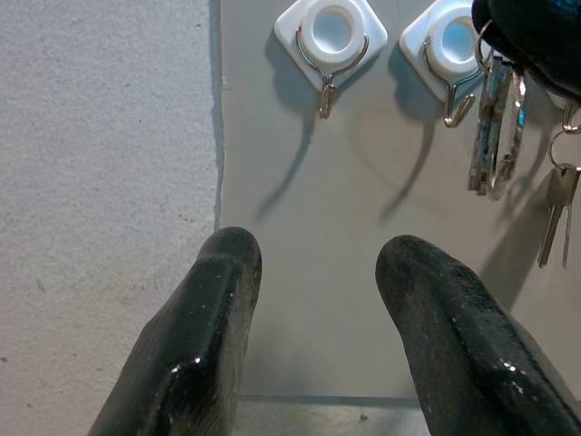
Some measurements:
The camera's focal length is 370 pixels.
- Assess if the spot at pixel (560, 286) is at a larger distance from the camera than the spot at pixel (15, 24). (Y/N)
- Y
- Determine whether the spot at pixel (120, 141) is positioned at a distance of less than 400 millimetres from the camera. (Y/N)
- Y
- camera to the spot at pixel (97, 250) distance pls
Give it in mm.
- approx. 205 millimetres
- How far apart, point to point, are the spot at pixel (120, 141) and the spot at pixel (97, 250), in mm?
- approx. 62 millimetres
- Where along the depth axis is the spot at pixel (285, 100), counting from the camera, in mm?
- approx. 186 millimetres
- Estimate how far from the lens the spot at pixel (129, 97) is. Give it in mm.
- approx. 186 millimetres
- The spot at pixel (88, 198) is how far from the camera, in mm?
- approx. 198 millimetres
